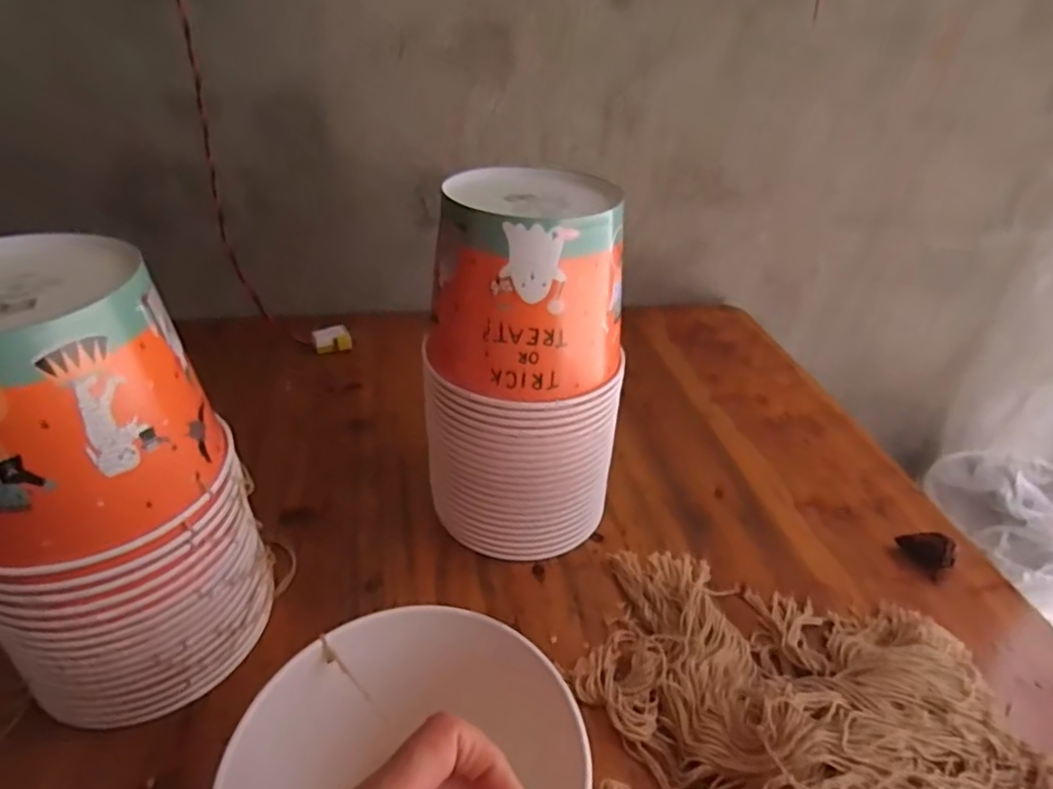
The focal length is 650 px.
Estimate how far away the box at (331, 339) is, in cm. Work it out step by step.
Edges: (311, 339), (352, 339)
True size ≈ 5.2 cm
Size in pixels = 352 − 311 = 41 px
Depth = focal length × true size / size in pixels = 650 × 5.2 / 41 = 82.4 cm
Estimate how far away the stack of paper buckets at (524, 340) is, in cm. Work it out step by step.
Edges: (516, 166), (516, 561)
True size ≈ 31.9 cm
Size in pixels = 561 − 166 = 395 px
Depth = focal length × true size / size in pixels = 650 × 31.9 / 395 = 52.5 cm
